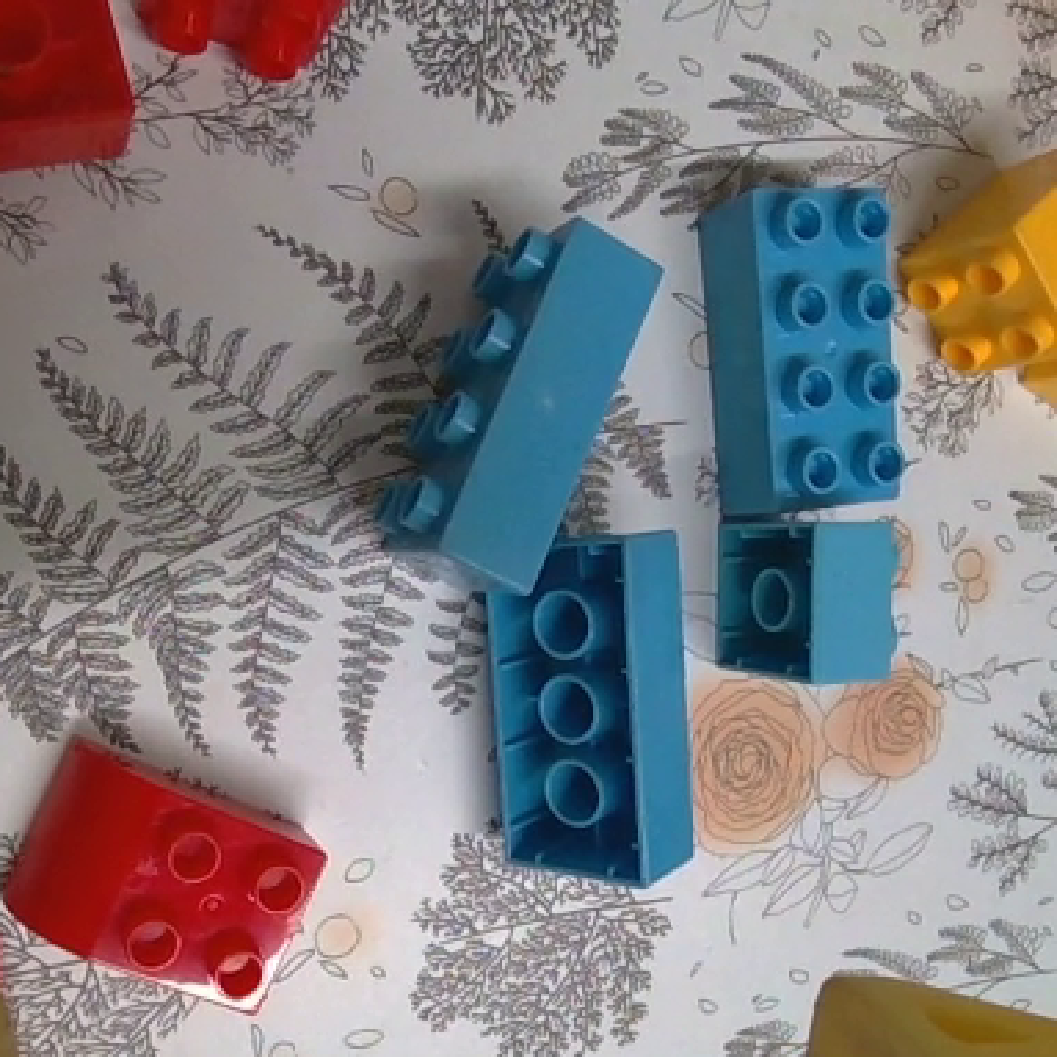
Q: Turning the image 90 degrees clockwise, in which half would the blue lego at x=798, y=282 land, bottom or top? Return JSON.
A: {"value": "bottom"}
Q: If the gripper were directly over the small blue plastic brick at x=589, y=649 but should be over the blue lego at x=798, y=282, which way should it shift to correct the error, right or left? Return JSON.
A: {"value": "right"}
